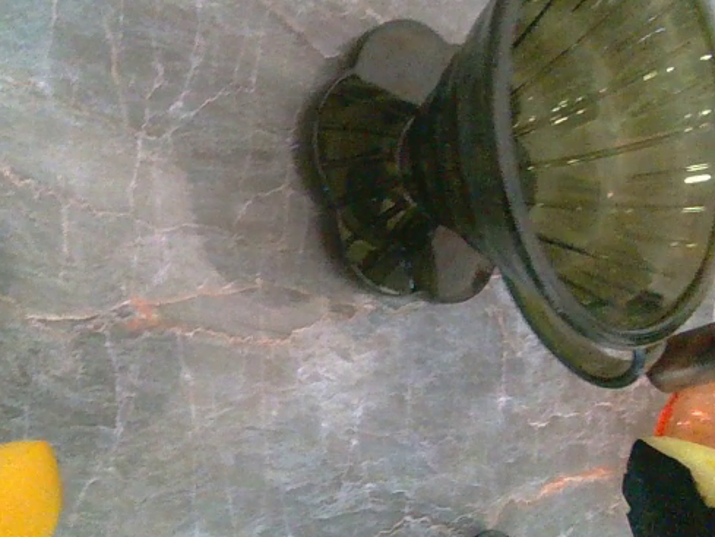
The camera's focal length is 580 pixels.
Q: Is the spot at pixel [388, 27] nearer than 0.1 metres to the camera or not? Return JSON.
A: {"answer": false}
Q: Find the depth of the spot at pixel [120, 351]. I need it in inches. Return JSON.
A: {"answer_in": 5.8}
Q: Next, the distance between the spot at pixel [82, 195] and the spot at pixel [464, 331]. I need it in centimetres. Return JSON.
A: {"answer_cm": 14.4}
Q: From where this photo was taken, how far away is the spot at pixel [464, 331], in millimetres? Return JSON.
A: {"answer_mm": 223}
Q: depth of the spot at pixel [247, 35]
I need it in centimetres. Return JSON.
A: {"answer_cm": 16.8}
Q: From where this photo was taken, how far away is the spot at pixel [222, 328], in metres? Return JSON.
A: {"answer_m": 0.165}
